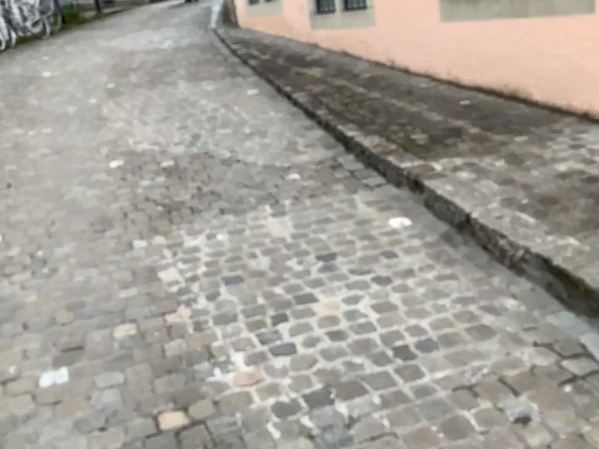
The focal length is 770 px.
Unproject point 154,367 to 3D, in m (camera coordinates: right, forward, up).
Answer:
(-0.49, 2.57, -0.49)

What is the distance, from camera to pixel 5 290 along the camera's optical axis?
3217 mm

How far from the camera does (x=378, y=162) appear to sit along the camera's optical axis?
436 cm

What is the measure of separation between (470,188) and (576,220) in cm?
59

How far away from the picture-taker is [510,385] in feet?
7.63

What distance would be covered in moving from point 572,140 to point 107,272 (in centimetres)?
246

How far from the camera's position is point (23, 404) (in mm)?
2423

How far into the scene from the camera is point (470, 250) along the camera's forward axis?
3244 mm

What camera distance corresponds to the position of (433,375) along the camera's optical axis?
2405 mm

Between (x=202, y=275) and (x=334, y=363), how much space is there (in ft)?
2.98

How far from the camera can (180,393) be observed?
2421 mm

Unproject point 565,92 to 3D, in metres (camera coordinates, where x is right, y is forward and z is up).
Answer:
(1.52, 4.45, 0.75)

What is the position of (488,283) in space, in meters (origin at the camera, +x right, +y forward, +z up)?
(0.72, 2.95, -0.23)

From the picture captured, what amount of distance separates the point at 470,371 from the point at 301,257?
3.55 feet

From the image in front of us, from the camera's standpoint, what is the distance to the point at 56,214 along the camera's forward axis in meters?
4.05

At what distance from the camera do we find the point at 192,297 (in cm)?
303
